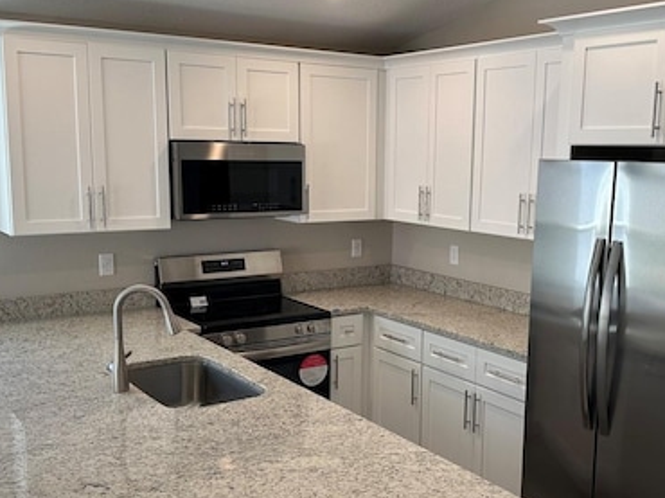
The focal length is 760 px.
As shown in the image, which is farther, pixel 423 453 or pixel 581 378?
pixel 581 378

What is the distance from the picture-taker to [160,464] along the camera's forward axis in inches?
77.9

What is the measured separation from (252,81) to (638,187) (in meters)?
2.13

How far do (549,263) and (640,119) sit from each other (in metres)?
0.64

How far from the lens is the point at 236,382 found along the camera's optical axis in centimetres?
281

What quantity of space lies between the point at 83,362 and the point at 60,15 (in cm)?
176

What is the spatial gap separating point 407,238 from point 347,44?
1.24 meters

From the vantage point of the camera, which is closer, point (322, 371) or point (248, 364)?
point (248, 364)

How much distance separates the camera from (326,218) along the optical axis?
431 centimetres

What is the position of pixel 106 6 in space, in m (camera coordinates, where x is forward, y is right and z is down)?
(3.72, -1.06, -1.15)

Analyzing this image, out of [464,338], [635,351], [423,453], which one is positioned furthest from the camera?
[464,338]

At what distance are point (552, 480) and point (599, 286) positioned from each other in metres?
0.83

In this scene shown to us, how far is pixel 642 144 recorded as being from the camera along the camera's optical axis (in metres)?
2.85

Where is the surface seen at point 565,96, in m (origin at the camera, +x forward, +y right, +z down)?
(3.17, 0.97, -0.64)

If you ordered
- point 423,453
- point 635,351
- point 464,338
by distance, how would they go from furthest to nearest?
1. point 464,338
2. point 635,351
3. point 423,453

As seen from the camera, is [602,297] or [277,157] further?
[277,157]

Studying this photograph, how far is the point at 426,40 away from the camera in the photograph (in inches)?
179

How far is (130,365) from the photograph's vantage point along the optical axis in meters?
2.93

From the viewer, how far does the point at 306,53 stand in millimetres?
4116

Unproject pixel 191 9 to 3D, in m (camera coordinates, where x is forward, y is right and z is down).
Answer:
(3.85, -0.69, -1.18)

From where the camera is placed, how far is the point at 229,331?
12.2 ft

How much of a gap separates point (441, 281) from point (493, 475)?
1380mm

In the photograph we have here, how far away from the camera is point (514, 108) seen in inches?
142
